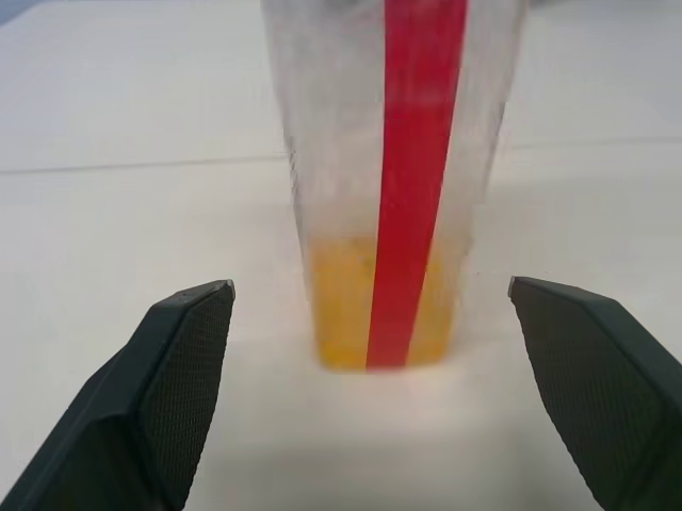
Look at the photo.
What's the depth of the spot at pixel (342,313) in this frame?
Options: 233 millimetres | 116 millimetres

116 millimetres

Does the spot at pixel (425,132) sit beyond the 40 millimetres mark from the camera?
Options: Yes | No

Yes

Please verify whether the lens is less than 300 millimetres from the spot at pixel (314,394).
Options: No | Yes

Yes

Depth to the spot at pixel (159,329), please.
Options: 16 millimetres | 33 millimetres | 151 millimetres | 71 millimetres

71 millimetres

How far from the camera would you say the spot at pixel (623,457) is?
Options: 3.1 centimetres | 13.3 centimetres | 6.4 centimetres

6.4 centimetres

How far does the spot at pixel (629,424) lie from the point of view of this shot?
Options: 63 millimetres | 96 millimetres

63 millimetres

